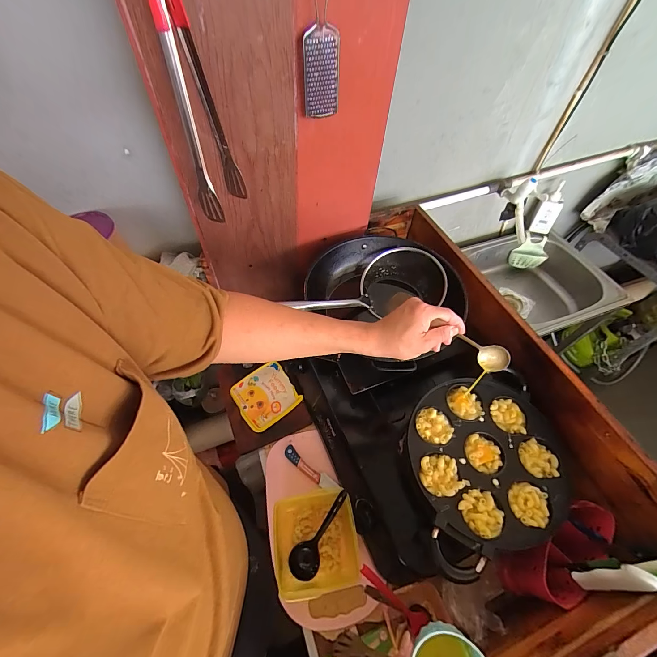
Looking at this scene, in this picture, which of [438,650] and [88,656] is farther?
[438,650]

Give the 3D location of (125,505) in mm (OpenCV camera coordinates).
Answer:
(-144, 125, 220)

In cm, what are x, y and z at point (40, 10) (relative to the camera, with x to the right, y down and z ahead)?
(-40.9, -45.3, 44.2)

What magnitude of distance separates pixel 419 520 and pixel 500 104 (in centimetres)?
97.3

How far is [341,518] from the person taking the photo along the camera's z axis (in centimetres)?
61.3

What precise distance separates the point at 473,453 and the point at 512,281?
3.086 ft

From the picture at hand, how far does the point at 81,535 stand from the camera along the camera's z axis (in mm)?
192

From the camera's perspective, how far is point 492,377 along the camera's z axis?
61.1 centimetres

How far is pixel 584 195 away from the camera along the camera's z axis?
3.794 ft

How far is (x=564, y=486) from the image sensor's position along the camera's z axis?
51.9cm

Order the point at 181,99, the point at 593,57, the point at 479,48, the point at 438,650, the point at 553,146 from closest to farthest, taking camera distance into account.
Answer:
the point at 438,650 → the point at 181,99 → the point at 479,48 → the point at 593,57 → the point at 553,146

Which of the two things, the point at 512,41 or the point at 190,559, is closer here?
the point at 190,559

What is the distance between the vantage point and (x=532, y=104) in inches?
31.64

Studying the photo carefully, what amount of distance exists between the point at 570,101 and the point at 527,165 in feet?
0.552

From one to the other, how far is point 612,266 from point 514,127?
1509 mm

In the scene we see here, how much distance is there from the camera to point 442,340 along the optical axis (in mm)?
450

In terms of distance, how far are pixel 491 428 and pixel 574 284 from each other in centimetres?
95.0

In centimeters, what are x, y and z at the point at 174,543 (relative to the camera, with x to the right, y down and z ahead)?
(-13.0, 18.2, 26.2)

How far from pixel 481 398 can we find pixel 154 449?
1.850ft

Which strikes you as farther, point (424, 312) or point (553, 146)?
point (553, 146)

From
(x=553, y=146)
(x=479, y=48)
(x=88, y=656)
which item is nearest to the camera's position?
(x=88, y=656)

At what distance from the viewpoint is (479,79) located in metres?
0.697

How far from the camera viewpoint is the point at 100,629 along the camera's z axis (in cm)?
19.7
